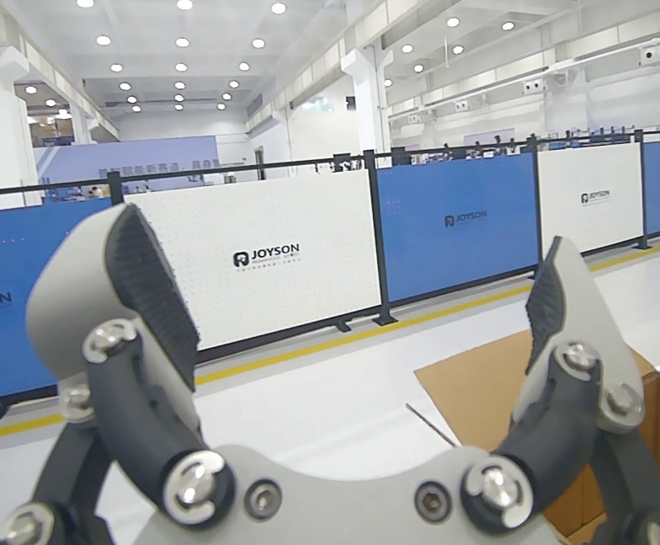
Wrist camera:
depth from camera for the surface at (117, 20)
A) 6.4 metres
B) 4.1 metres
A)
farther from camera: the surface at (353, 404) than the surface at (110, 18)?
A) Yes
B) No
B)
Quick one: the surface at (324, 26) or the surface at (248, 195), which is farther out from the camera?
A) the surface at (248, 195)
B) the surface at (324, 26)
B)
